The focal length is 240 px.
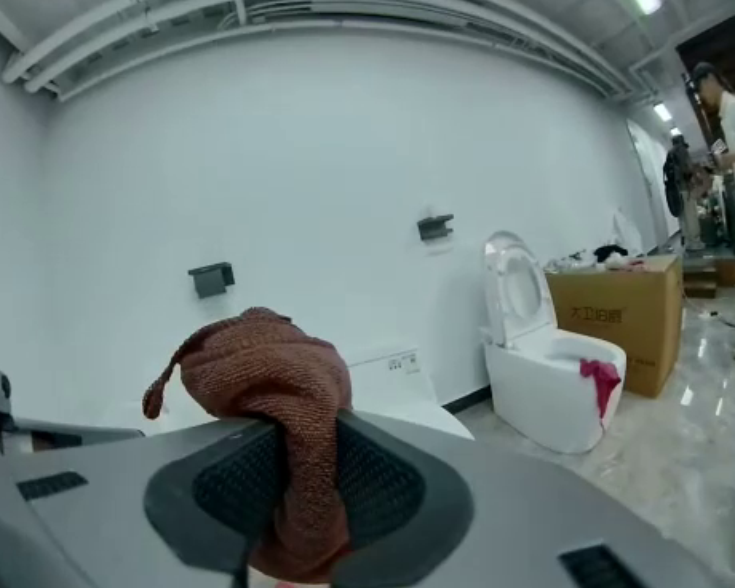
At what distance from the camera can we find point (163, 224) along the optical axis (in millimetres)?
869

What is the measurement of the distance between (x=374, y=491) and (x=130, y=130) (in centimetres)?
176.8

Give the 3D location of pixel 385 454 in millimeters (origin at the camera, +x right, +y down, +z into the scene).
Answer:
(7, 50, 68)

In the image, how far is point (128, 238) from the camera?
0.81 meters

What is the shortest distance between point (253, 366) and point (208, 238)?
1140 millimetres

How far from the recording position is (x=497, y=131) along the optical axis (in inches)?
56.26

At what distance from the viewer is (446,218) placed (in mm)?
1205

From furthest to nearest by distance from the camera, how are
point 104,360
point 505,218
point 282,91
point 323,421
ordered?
point 505,218 → point 282,91 → point 104,360 → point 323,421

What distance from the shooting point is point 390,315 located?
121.7cm

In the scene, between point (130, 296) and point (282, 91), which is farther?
point (282, 91)

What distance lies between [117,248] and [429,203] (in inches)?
65.26

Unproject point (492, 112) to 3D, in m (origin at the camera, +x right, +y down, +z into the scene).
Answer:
(0.944, -1.260, 1.425)

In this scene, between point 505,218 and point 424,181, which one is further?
point 505,218

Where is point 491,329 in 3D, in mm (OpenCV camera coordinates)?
(626, 179, 1181)

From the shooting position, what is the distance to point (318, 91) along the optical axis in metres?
1.08

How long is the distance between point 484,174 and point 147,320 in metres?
2.06

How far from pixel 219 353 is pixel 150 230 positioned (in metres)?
1.28

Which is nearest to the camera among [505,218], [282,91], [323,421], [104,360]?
[323,421]

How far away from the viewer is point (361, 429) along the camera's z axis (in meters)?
0.08

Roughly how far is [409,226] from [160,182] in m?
1.31

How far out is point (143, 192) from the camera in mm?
823

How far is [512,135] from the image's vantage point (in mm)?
1470
